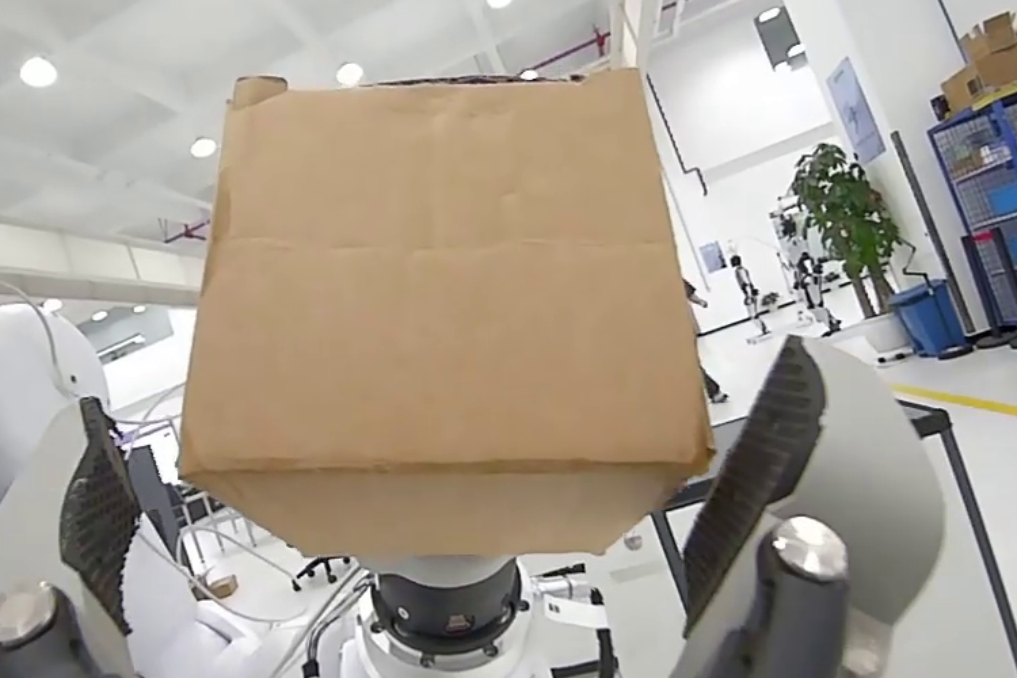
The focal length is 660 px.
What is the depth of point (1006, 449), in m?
2.712
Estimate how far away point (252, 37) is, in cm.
540.2
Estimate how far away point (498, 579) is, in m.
0.247
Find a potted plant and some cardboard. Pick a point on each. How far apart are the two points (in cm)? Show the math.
Potted plant: pixel (857, 229), depth ≈ 464.5 cm
Cardboard: pixel (442, 343), depth ≈ 10.2 cm
Gap across the image ≈ 315.4 cm
Depth gap = 464.5 - 10.2 = 454.3 cm
Distance = sqrt(gap across the image^2 + depth gap^2) = sqrt(315.4^2 + 454.3^2) = 553.1 cm
